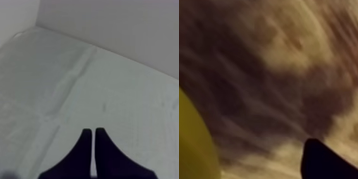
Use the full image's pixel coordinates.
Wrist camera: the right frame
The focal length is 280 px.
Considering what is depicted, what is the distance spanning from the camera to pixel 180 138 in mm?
84

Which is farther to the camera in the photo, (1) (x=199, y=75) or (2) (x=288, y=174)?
(2) (x=288, y=174)

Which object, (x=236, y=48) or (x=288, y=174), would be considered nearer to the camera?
(x=236, y=48)

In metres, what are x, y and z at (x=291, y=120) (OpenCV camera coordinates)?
(0.012, 0.016, 0.143)

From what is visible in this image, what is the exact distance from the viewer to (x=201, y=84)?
0.380 ft

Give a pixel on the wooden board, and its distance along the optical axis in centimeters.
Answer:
[301,48], 12.5 centimeters

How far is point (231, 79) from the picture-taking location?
0.392 ft

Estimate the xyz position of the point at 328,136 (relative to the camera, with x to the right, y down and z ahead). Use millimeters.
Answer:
(36, 28, 160)

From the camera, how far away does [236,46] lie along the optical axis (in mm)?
113

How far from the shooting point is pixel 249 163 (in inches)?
5.83

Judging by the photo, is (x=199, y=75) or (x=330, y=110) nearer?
(x=199, y=75)

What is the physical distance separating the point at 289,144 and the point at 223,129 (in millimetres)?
41

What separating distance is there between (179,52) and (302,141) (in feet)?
0.281

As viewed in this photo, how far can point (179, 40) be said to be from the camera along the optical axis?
4.04 inches

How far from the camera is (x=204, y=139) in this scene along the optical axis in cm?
9.7

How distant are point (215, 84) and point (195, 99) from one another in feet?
0.037

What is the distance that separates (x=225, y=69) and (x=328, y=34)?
0.167ft

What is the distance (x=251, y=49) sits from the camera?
11.6 cm
